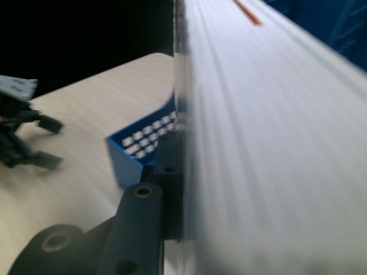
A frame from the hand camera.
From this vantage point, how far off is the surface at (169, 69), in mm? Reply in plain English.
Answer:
From the viewpoint of this photo, the surface at (169, 69) is 650 millimetres away.
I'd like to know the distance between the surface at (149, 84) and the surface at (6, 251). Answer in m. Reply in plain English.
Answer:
The actual distance between the surface at (149, 84) and the surface at (6, 251) is close to 0.422 metres.
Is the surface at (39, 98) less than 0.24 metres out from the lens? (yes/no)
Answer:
No.
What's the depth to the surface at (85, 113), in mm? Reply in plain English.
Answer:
Relative to the camera, the surface at (85, 113) sits at a depth of 493 millimetres.
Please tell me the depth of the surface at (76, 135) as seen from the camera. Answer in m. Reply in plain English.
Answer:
The camera sees the surface at (76, 135) at a depth of 0.438 metres.
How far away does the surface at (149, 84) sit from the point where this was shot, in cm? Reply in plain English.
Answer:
Measured from the camera, the surface at (149, 84) is 58.7 centimetres away.
